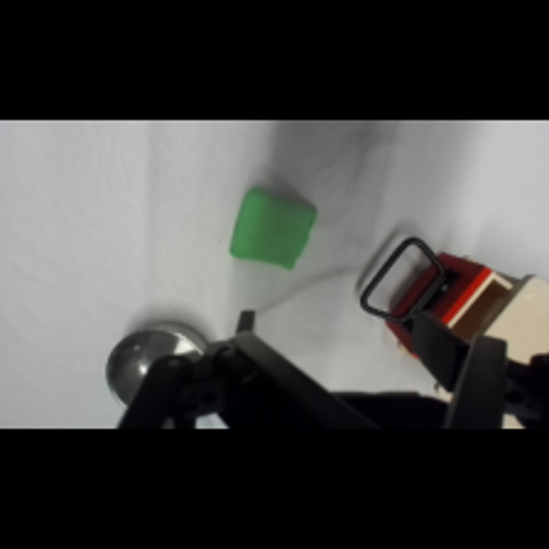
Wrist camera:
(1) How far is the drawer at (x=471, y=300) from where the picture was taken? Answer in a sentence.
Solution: In camera coordinates, the drawer at (x=471, y=300) has a depth of 0.318 m.
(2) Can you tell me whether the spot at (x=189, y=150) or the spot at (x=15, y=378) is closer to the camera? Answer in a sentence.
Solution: Of the spot at (x=189, y=150) and the spot at (x=15, y=378), the lower depth value goes to the spot at (x=189, y=150).
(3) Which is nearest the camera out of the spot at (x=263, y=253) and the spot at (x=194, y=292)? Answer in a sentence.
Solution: Measured from the camera, the closer of the spot at (x=263, y=253) and the spot at (x=194, y=292) is the spot at (x=263, y=253).
